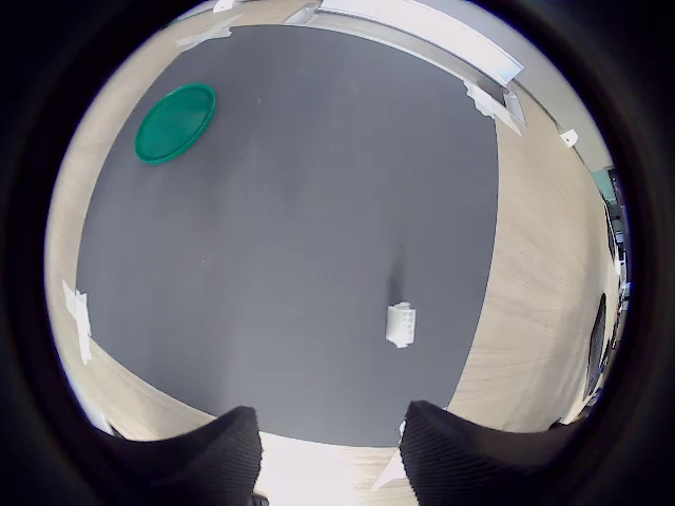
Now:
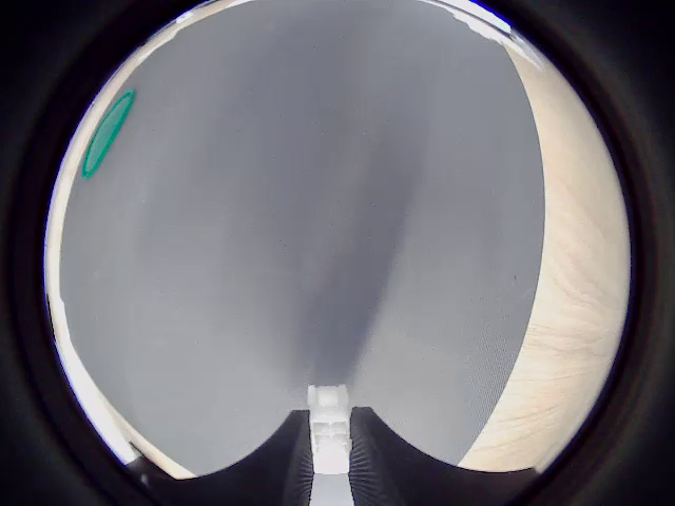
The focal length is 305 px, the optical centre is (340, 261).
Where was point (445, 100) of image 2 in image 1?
[447, 180]
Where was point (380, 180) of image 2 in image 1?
[419, 222]
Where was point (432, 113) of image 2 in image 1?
[441, 188]
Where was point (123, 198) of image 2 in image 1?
[240, 204]
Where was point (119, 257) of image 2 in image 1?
[240, 250]
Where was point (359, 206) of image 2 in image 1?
[411, 233]
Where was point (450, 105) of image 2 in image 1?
[449, 183]
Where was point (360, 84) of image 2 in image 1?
[410, 167]
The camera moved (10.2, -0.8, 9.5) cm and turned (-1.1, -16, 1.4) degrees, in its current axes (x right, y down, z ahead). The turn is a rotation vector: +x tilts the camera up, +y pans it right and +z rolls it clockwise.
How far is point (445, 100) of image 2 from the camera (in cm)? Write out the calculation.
Match in image 1: (447, 180)
Lens distortion: too large to triangulate
Depth by eye ≈ 9.6 cm
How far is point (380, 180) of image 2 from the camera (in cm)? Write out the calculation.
Match in image 1: (419, 222)
Lens distortion: small
With the camera's turn undone = (419, 222) rotated by (1.1, 16, -1.4) degrees = (519, 208)
Parallax in x = 519 - 380 = 139 px
Pixels from centre = 519 - 340 = 179 px
Depth = (focal length · move right - pixels from centre · move ahead) / parallax = (305 · 10.2 - 179 · 9.5) / 139 = (3111 - 1700.5) / 139 = 1410.5 / 139 = 10.1 cm
